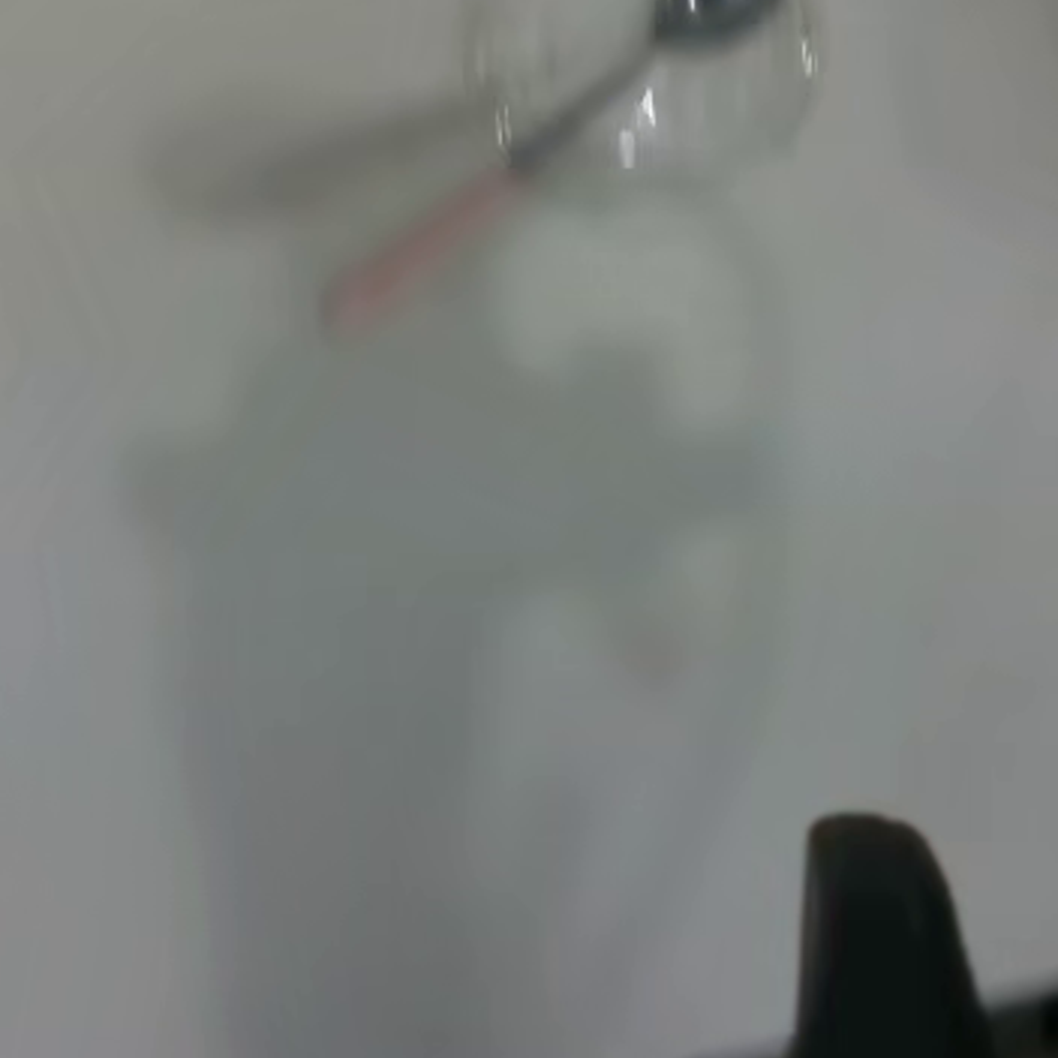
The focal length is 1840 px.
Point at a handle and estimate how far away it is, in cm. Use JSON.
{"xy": [368, 287], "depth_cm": 47.5}
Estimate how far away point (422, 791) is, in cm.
49.7
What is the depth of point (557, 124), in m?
0.47
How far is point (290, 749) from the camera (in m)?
0.49
